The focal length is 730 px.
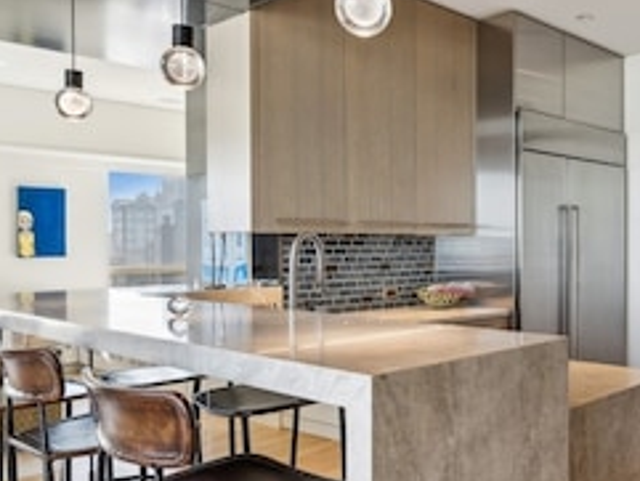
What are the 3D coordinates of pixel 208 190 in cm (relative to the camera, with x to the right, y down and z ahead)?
(-58, -29, 457)

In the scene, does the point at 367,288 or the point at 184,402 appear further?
the point at 367,288

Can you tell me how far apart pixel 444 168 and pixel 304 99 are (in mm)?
1026

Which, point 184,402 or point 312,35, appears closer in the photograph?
point 184,402

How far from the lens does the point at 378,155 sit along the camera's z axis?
179 inches

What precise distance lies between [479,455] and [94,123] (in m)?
7.50

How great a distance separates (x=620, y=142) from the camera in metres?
5.13

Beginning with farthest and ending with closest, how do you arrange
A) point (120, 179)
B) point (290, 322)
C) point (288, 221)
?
point (120, 179) > point (288, 221) > point (290, 322)

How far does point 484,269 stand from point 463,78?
130 centimetres

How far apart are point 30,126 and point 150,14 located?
4.25m

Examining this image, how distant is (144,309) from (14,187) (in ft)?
19.0

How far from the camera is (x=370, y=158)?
178 inches

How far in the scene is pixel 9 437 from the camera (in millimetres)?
2596

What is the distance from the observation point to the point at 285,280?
4.75m

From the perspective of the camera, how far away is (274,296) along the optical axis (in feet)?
15.0

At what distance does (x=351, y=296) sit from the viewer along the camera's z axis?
490 centimetres

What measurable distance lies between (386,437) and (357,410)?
7cm

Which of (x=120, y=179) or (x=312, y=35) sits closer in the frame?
(x=312, y=35)

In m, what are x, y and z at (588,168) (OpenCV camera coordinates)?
(1.91, -0.52, 4.91)

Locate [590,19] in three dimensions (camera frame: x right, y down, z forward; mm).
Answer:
(1747, -1439, 4455)

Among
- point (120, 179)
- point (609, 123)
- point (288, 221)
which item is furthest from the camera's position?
point (120, 179)

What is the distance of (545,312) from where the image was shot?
15.3 feet

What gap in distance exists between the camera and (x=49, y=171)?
8.24 metres
